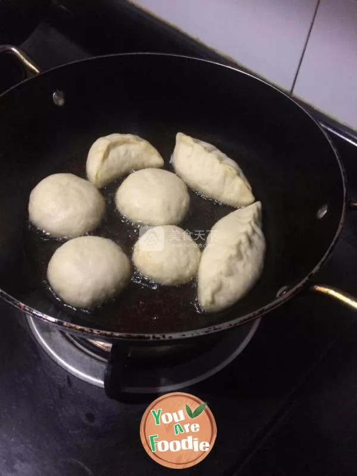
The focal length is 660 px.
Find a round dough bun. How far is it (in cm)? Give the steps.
Position in the image: (88, 271)
Edges: (47, 278), (129, 263)
Apparent span = sqrt((129 - 47)^2 + (278 - 263)^2) = 83 px
Real span ≈ 7.0 cm
Distance from the camera = focal length * real span / apparent span = 660 * 7.0 / 83 = 55.7 cm
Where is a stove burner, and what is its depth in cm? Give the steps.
Position in the image: (140, 370)
Edges: (40, 345), (231, 361)
Apparent span = sqrt((231 - 40)^2 + (361 - 345)^2) = 192 px
Real span ≈ 16.4 cm
Distance from the camera = focal length * real span / apparent span = 660 * 16.4 / 192 = 56.4 cm
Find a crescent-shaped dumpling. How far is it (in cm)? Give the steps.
Position in the image: (232, 258)
Edges: (210, 311), (258, 201)
Apparent span = sqrt((258 - 210)^2 + (311 - 201)^2) = 120 px
Real span ≈ 10.3 cm
Distance from the camera = focal length * real span / apparent span = 660 * 10.3 / 120 = 56.7 cm
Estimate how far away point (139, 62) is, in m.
0.641
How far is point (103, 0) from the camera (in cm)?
72.7
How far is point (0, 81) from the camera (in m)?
0.736
